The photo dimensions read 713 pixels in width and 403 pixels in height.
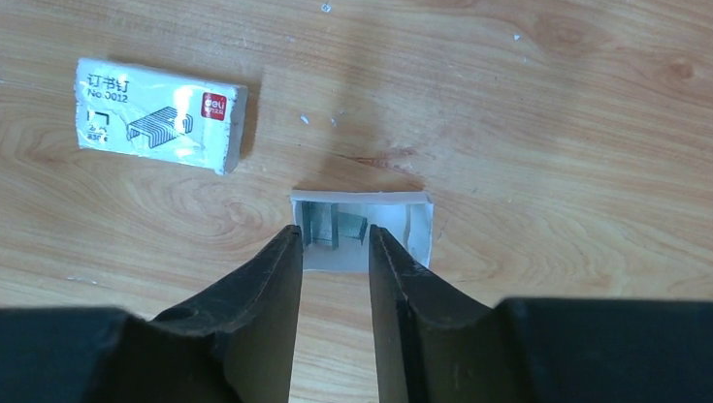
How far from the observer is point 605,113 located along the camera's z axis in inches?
6.36

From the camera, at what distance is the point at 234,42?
0.477 ft

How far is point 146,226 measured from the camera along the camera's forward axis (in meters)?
0.169

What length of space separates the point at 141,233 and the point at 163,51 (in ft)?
0.248

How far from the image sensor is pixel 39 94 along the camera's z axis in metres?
0.148

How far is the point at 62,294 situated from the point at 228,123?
119 mm

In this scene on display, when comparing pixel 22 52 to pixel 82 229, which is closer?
pixel 22 52

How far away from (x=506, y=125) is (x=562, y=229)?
5.2cm

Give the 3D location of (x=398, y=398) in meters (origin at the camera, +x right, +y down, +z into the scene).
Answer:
(0.008, 0.039, 0.084)

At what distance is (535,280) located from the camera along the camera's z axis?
18.7 centimetres

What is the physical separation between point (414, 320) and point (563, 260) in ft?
0.456

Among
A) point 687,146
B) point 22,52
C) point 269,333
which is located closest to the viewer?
point 269,333

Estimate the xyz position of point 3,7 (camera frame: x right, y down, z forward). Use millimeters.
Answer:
(-125, -69, 137)

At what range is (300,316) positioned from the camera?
0.619 ft

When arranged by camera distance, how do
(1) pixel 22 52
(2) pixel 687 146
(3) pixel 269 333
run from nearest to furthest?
1. (3) pixel 269 333
2. (1) pixel 22 52
3. (2) pixel 687 146

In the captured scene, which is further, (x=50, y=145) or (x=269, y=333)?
(x=50, y=145)

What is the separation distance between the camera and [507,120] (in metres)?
0.161

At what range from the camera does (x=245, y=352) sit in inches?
2.63

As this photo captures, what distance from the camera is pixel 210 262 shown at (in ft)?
0.580

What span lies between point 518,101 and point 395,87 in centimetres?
4.7

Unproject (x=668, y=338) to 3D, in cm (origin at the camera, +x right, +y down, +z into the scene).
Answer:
(2.4, 1.1, 3.4)

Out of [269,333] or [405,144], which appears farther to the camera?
[405,144]

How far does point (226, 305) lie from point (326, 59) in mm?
102
